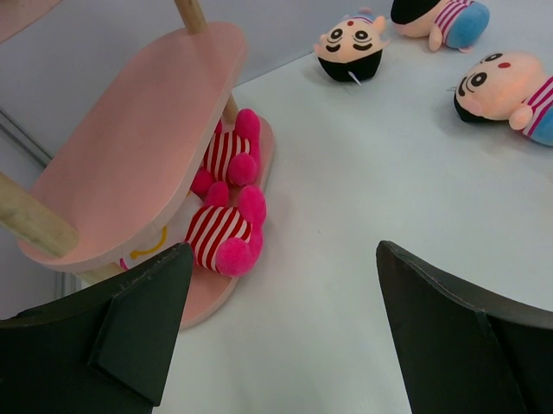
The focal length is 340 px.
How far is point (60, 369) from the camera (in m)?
0.064
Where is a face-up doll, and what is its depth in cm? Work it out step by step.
Position in the image: (348, 52)
Opposite edges: (326, 72), (384, 26)
Size in pixels = √((384 - 326)² + (72 - 26)²) = 74 px
True size ≈ 13.8 cm
Depth = focal length × true size / size in pixels = 340 × 13.8 / 74 = 63.4 cm
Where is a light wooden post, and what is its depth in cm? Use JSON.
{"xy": [191, 12], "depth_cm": 45.5}
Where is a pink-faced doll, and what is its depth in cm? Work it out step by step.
Position in the image: (510, 86)
Opposite edges: (503, 120), (523, 52)
Size in pixels = √((523 - 503)² + (120 - 52)²) = 71 px
True size ≈ 9.1 cm
Depth = focal length × true size / size in pixels = 340 × 9.1 / 71 = 43.6 cm
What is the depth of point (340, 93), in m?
0.633
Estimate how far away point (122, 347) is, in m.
0.087
